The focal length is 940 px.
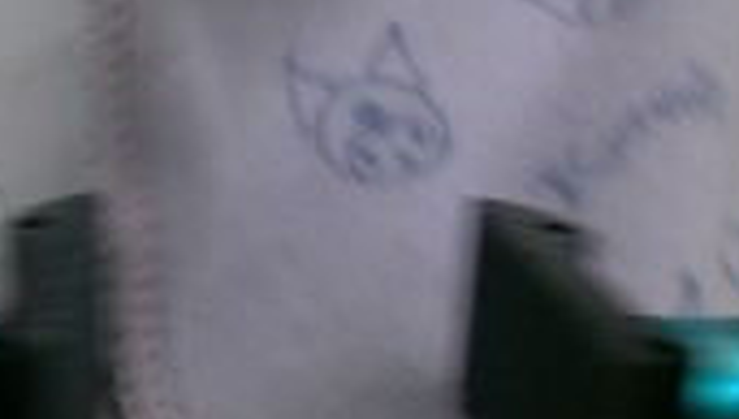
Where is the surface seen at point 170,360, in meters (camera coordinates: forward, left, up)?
(0.089, 0.019, -0.015)

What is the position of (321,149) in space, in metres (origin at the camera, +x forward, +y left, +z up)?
(0.116, 0.006, 0.007)

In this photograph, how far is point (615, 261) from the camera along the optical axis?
12.4cm

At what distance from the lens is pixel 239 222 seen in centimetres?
10.2

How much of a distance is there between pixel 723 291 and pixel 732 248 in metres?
0.01

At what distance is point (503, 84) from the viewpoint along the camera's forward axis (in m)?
0.14

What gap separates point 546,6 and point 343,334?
8.6 centimetres

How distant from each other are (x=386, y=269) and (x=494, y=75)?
4.8 centimetres

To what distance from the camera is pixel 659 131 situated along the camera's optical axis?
0.15 meters

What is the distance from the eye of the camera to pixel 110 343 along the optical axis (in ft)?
0.28

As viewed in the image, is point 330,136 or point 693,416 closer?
point 693,416

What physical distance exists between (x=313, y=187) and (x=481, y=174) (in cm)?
2.5

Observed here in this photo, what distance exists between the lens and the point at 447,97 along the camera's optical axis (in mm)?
134

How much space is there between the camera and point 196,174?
0.339 ft

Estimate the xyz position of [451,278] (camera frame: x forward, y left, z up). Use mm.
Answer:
(109, -9, -8)

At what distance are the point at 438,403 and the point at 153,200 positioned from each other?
0.118 ft

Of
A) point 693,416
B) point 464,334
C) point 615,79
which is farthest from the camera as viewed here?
point 615,79

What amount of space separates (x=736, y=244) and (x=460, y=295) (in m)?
0.05

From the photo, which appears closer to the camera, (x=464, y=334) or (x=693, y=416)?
(x=693, y=416)

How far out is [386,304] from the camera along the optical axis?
0.338 ft

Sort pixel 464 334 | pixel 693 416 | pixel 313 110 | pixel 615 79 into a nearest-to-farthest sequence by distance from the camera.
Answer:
1. pixel 693 416
2. pixel 464 334
3. pixel 313 110
4. pixel 615 79

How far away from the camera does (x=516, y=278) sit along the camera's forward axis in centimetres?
9.0

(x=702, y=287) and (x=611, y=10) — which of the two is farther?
(x=611, y=10)
